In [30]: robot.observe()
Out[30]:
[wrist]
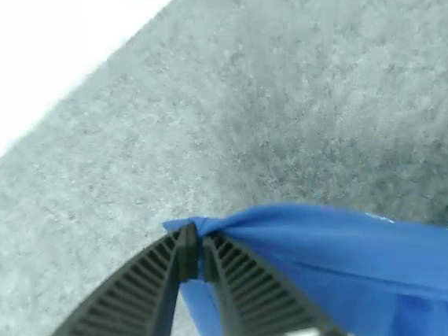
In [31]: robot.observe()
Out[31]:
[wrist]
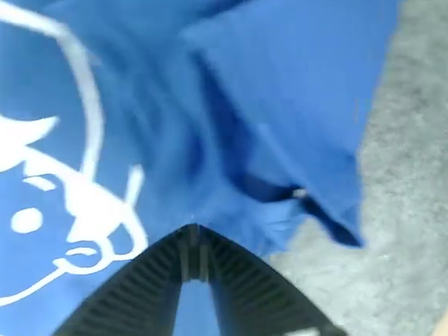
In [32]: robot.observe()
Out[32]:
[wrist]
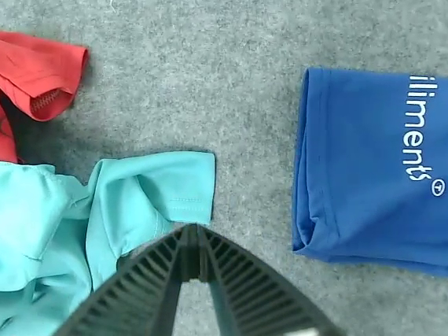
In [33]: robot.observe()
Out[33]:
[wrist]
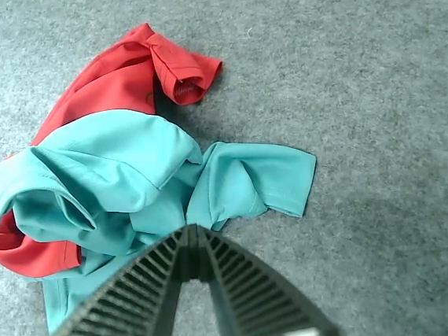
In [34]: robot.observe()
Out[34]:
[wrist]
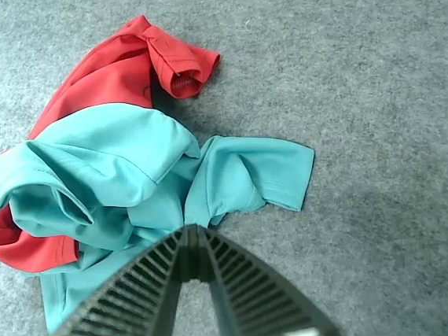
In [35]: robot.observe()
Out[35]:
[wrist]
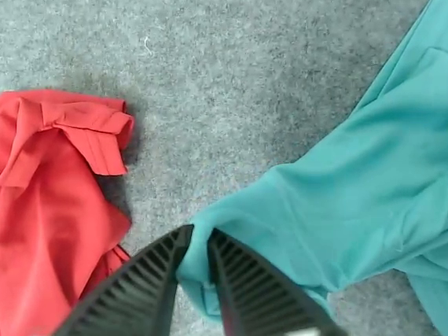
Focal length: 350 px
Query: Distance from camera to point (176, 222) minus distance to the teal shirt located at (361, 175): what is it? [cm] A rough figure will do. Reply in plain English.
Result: Just about 5 cm.
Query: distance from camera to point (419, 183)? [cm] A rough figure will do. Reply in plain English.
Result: Point (419, 183) sits about 20 cm away.
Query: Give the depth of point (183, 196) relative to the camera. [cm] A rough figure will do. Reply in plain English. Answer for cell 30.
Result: The depth is 30 cm.
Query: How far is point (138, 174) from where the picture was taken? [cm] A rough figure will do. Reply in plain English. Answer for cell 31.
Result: 15 cm or so.
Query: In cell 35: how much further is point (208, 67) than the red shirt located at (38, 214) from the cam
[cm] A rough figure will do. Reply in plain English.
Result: About 4 cm.
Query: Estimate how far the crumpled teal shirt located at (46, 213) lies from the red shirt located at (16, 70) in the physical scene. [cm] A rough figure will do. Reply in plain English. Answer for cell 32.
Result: Approximately 10 cm.
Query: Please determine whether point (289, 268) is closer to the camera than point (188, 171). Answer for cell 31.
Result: no
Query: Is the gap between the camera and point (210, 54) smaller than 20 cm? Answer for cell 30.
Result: no
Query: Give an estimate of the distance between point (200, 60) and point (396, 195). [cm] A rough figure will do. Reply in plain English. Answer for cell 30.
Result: Close to 20 cm.
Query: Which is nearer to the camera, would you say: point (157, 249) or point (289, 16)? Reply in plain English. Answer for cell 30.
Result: Point (157, 249) sits closer.
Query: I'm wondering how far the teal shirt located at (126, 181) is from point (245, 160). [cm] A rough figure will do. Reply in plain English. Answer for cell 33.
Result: Straight line: 11 cm.
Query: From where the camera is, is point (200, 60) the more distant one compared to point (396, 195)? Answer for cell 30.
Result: yes
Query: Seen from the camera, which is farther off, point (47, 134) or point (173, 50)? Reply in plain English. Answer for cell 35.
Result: Probably point (173, 50).
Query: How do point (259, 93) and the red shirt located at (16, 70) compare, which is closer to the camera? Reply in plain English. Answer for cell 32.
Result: That's the red shirt located at (16, 70).
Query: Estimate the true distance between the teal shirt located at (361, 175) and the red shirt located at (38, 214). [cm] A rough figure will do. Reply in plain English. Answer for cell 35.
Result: Just about 19 cm.
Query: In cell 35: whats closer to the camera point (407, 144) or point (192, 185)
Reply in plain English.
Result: Point (407, 144), it seems.
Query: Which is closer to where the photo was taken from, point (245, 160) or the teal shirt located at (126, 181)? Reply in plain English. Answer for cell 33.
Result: The teal shirt located at (126, 181) is closest.
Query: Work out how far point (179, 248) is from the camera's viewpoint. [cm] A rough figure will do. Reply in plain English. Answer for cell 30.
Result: Looks like 12 cm.
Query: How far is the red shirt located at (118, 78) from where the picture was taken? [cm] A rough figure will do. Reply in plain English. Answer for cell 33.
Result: Maybe 29 cm.
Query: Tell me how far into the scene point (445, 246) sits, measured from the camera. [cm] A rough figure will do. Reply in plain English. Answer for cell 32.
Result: 26 cm.
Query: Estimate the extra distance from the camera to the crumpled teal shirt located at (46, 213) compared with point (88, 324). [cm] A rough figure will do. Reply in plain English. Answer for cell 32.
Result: 12 cm more distance.
